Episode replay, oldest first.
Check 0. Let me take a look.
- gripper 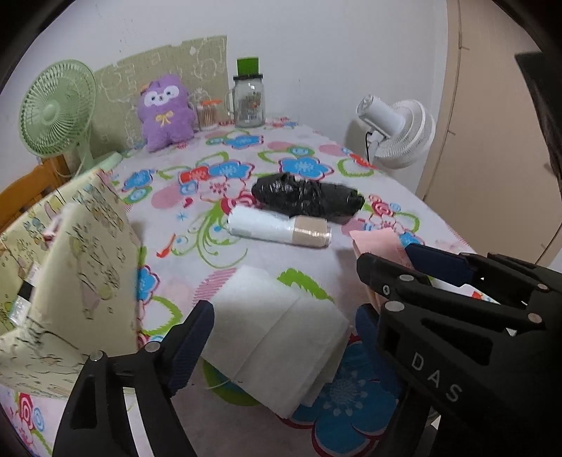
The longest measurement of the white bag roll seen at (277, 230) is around 96 millimeters.
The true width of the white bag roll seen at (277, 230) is 26 millimeters.
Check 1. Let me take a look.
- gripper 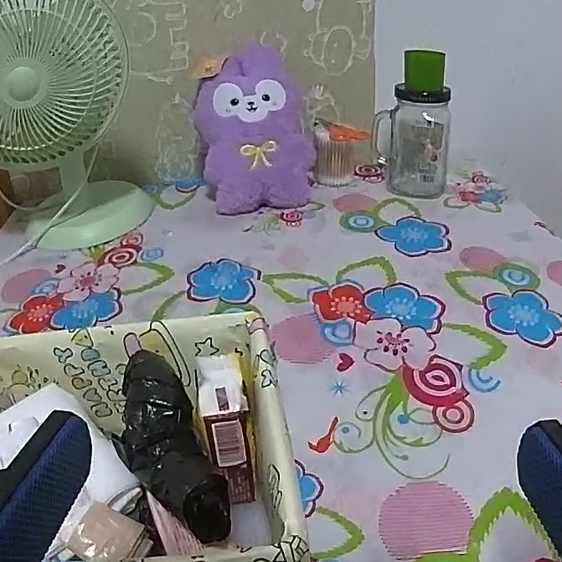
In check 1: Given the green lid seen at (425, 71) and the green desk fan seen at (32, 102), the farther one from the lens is the green lid.
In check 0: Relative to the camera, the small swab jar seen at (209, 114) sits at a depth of 461 millimeters.
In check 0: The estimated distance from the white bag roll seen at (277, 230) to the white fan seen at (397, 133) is 661 millimeters.
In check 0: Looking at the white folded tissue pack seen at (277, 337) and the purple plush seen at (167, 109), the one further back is the purple plush.
